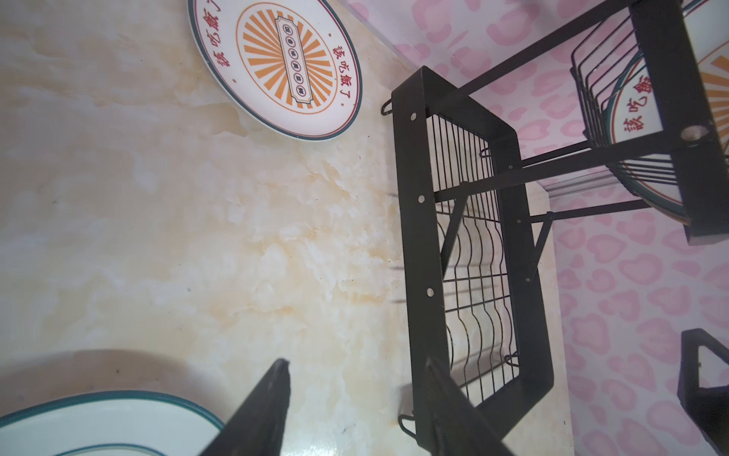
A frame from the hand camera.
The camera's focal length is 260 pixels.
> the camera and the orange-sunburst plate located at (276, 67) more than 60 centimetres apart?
No
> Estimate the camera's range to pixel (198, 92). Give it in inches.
Close to 8.6 inches.
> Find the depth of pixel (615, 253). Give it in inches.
The camera is 25.9 inches from pixel (615, 253).
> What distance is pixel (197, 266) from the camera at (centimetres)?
Depth: 19.8 centimetres.
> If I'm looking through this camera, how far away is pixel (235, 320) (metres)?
Roughly 0.209 metres.
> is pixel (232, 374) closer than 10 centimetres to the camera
No
